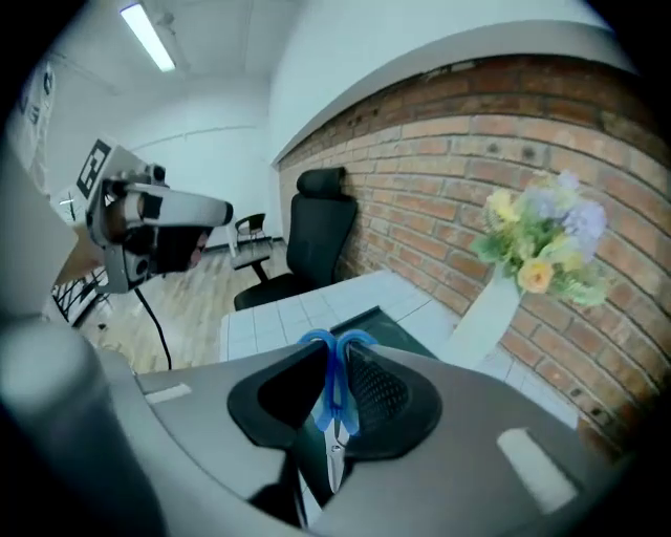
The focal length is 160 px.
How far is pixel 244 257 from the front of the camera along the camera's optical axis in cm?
236.1

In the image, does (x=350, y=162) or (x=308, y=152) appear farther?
(x=308, y=152)

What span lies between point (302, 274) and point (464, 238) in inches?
33.15

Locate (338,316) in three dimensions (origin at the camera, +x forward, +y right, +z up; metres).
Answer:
(0.408, 0.004, -0.133)

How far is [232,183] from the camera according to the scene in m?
2.293

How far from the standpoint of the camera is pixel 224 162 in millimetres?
2082

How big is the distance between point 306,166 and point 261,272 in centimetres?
96.6

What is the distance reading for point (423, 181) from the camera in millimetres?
414

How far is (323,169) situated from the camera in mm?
786

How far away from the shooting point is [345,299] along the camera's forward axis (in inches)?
18.41

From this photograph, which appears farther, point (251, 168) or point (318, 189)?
point (251, 168)

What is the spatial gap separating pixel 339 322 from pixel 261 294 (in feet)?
2.372

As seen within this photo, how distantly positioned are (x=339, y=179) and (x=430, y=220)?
0.465m

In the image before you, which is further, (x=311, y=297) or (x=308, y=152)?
(x=308, y=152)

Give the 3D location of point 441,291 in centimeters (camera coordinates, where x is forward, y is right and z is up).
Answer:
(43.4, 32.6, -7.7)

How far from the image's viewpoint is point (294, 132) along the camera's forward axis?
943 millimetres

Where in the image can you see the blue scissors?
(332,419)

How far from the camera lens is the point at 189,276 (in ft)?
5.867
